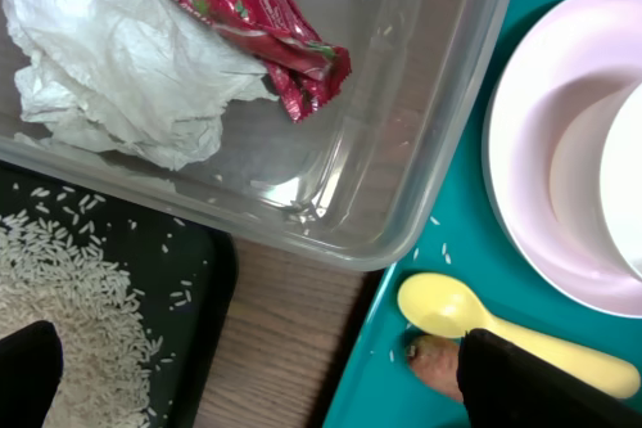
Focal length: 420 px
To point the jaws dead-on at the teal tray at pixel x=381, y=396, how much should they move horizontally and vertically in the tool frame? 68 mm right, 132 mm down
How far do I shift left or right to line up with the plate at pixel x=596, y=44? 189 mm right
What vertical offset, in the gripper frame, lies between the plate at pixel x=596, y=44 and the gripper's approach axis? 48 mm up
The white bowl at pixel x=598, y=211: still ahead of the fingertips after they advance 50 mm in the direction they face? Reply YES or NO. YES
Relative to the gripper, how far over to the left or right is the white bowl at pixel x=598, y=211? 160 mm right
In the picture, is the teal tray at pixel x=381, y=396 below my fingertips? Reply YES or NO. YES
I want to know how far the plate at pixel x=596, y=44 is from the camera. around 233 mm
